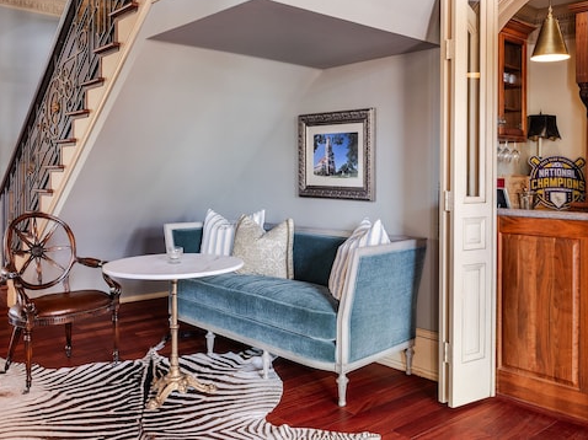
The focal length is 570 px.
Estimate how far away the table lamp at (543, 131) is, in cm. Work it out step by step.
Edges: (540, 112), (540, 155)
Real size ≈ 36.2 cm
Size in pixels = 155 - 112 = 43 px
Depth = focal length × real size / size in pixels = 570 × 36.2 / 43 = 479.9 cm
